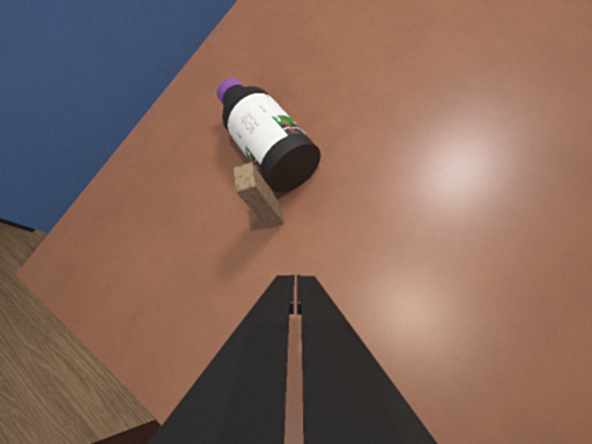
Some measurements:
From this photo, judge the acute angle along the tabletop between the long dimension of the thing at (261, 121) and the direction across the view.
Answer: 56°.
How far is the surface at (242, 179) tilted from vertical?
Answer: 90°.
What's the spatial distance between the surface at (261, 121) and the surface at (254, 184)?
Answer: 0.077m.
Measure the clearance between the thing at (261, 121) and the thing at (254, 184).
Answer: 0.004m.
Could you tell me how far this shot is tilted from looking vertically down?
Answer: 25°.
